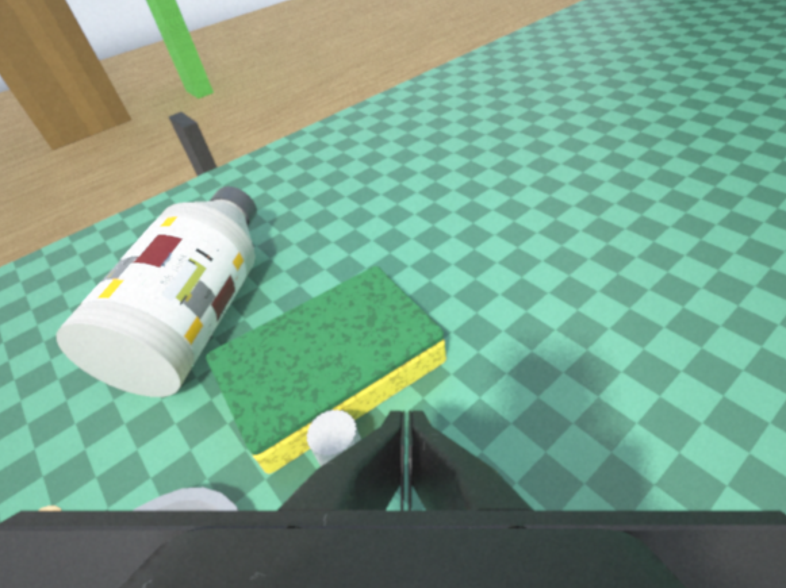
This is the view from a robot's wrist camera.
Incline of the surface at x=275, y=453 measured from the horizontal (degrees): 89
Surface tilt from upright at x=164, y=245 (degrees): 77
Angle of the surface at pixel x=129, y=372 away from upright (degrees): 0
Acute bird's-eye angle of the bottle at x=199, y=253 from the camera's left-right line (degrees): 78
